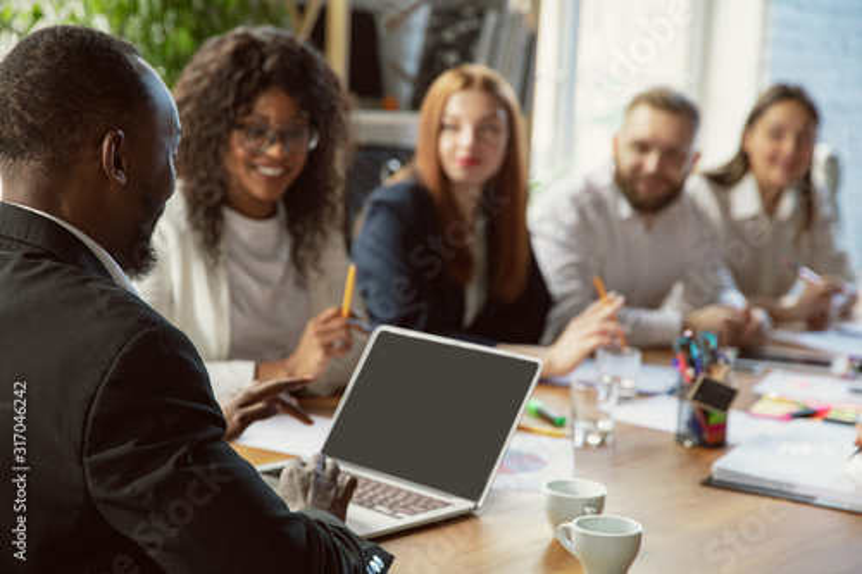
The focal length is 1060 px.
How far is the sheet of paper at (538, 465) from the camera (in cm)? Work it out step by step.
Edge pixels: (497, 471), (574, 471)
Physical span across the view ≈ 12.0 cm
Apparent span = 574 - 497 = 77 px
Depth = focal length * physical span / apparent span = 1060 * 12.0 / 77 = 165.2 cm
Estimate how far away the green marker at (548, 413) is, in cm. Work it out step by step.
Edge pixels: (527, 404), (566, 422)
Physical span across the view ≈ 7.7 cm
Apparent span = sqrt((566 - 527)^2 + (422 - 404)^2) = 43 px
Depth = focal length * physical span / apparent span = 1060 * 7.7 / 43 = 189.8 cm
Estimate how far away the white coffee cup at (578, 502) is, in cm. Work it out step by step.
Edge pixels: (543, 505), (604, 505)
Physical span across the view ≈ 7.7 cm
Apparent span = 604 - 543 = 61 px
Depth = focal length * physical span / apparent span = 1060 * 7.7 / 61 = 133.8 cm
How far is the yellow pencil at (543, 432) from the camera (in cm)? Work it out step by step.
Edge pixels: (518, 427), (569, 434)
Physical span across the view ≈ 8.8 cm
Apparent span = sqrt((569 - 518)^2 + (434 - 427)^2) = 51 px
Depth = focal length * physical span / apparent span = 1060 * 8.8 / 51 = 182.9 cm
